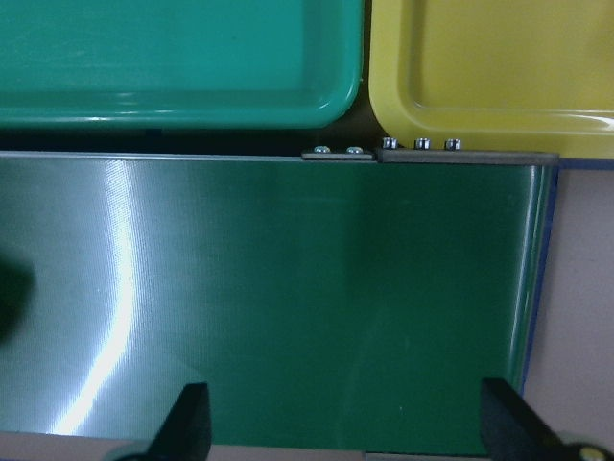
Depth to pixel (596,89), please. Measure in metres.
It's roughly 0.249 metres from the lens.
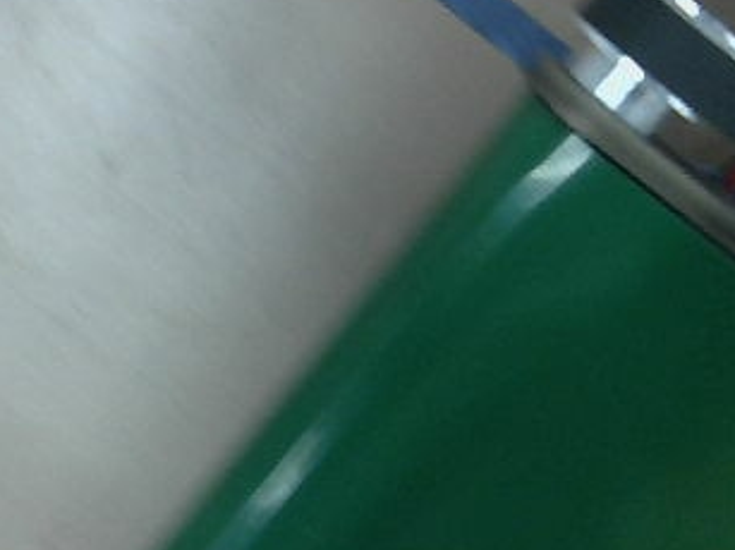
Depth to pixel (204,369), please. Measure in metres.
It's roughly 0.280 metres from the lens.
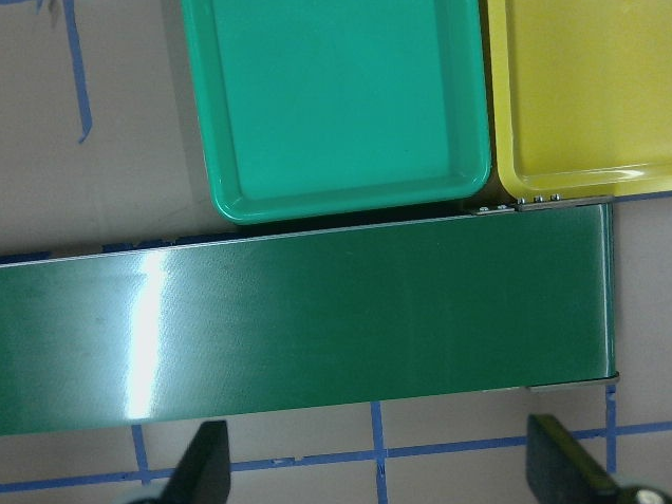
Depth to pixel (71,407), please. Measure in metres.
It's roughly 0.428 metres from the lens.
